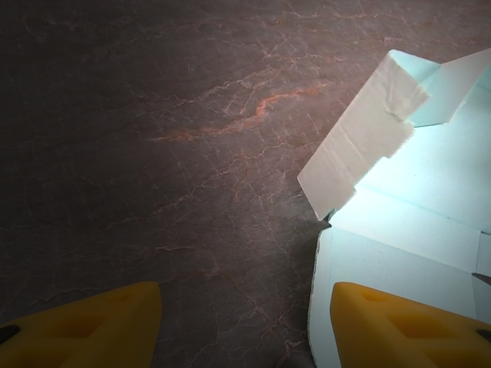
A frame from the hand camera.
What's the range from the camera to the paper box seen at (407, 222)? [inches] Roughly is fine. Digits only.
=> 10
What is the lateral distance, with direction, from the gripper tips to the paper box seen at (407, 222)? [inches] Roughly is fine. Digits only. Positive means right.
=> 5
